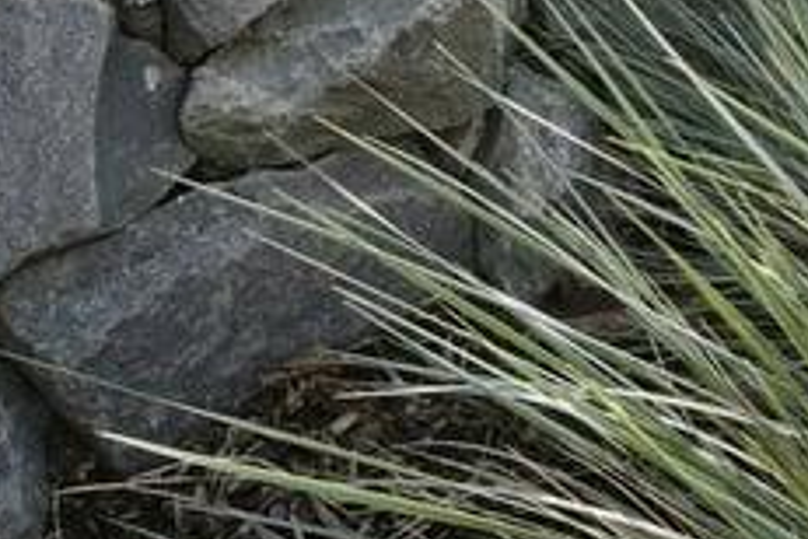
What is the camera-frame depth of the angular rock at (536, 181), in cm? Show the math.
Edges: (556, 79), (502, 289)
Actual size parallel to the image plane ~ 30.9 cm
Apparent size = sqrt((556 - 502)**2 + (289 - 79)**2) = 217 px
Focal length ~ 1460 px
Depth = focal length * actual size / apparent size = 1460 * 30.9 / 217 = 207.9 cm
